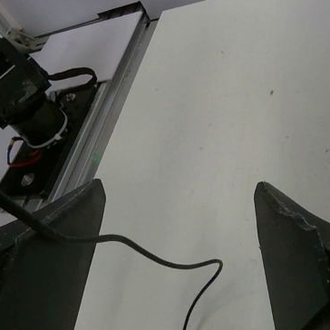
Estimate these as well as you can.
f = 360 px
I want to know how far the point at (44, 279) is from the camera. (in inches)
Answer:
approx. 3.8 in
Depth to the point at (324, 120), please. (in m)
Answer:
approx. 0.345 m
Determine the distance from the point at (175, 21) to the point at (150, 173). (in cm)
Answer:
approx. 31.3 cm
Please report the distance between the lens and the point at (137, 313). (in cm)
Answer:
approx. 30.8 cm
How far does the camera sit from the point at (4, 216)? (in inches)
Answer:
approx. 18.2 in
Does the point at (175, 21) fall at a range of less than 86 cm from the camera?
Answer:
yep
